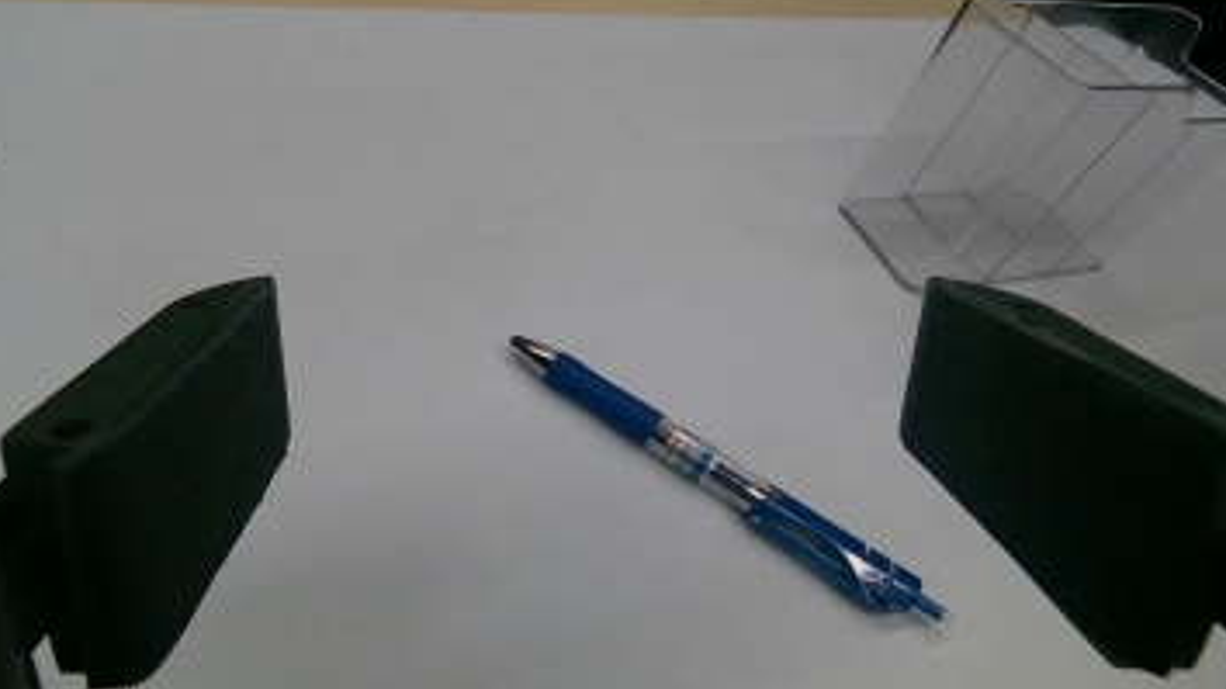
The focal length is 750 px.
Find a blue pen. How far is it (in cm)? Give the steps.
Position in the image: (722, 476)
Edges: (511, 339), (935, 622)
Span in pixels = √((935 − 511)² + (622 − 339)²) = 510 px
True span ≈ 15.3 cm
Distance from the camera = focal length × true span ÷ span in pixels = 750 × 15.3 ÷ 510 = 22.5 cm
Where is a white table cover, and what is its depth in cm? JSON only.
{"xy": [334, 136], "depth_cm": 31.1}
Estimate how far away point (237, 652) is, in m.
0.18
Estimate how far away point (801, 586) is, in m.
0.22
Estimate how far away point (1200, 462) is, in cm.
6.7
